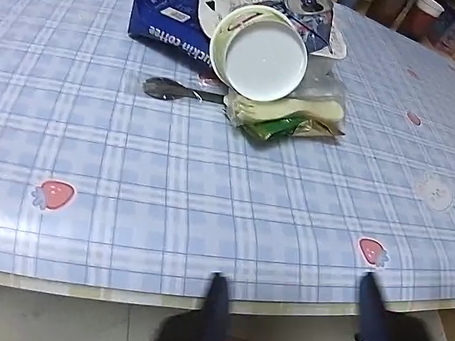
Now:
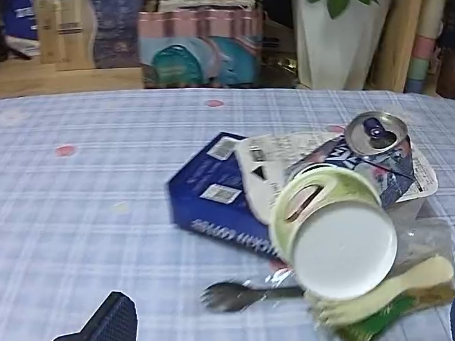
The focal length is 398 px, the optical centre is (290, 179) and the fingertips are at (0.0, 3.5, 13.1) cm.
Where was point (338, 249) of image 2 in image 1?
[261, 60]
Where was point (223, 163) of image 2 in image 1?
out of view
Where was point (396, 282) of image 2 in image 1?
[297, 103]
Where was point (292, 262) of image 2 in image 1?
[224, 65]
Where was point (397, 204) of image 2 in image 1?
[311, 56]
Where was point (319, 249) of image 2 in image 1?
[247, 56]
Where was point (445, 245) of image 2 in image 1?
[340, 97]
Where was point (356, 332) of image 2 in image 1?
[258, 130]
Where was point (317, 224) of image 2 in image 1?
[250, 36]
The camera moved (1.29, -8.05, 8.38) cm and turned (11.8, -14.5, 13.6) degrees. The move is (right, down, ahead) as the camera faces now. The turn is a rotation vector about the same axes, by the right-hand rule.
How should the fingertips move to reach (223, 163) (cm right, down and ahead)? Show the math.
Same point in image 1: out of view, so can't triangulate
Estimated depth ≈ 37.2 cm
Right of the camera = (x - centre x) * depth / focal length = (223 - 290) * 37.2 / 398 = -6.3 cm
Down from the camera = (y - centre y) * depth / focal length = (163 - 179) * 37.2 / 398 = -1.5 cm
Offset = (right, down, depth) - fingertips = (-6.3, -1.5, 37.2) - (0.0, 3.5, 13.1) = (-6.3, -5.0, 24.1) cm
Between the fingers? no
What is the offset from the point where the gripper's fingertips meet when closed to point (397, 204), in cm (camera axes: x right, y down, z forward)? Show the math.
Same point in image 1: (311, 56)
Lens distortion: too large to triangulate
Estimated depth ≈ 32.1 cm
Right of the camera ≈ 8.9 cm
Down from the camera ≈ 2.1 cm
Offset = (right, down, depth) - fingertips = (8.9, 2.1, 32.1) - (0.0, 3.5, 13.1) = (8.9, -1.4, 19.0) cm
Between the fingers? no
